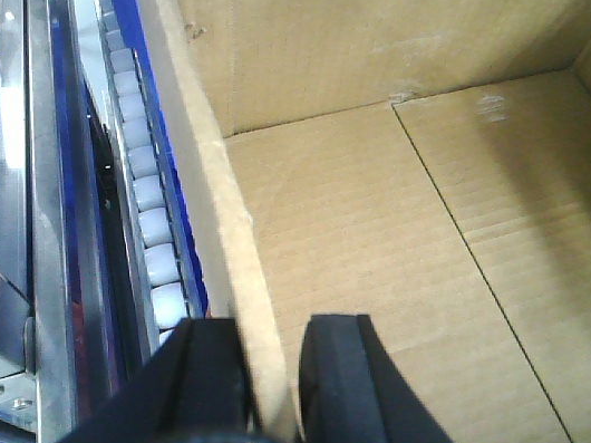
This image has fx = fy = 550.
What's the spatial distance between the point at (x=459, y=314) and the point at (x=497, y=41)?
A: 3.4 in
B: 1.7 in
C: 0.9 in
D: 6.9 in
D
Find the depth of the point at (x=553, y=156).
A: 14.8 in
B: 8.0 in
A
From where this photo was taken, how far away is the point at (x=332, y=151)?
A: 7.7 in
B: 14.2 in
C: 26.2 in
B
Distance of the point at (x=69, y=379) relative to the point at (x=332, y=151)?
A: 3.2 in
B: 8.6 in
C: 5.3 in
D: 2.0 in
B
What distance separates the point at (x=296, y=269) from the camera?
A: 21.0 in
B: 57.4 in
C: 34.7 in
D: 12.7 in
D
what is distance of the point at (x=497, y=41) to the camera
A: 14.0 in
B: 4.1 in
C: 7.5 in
A
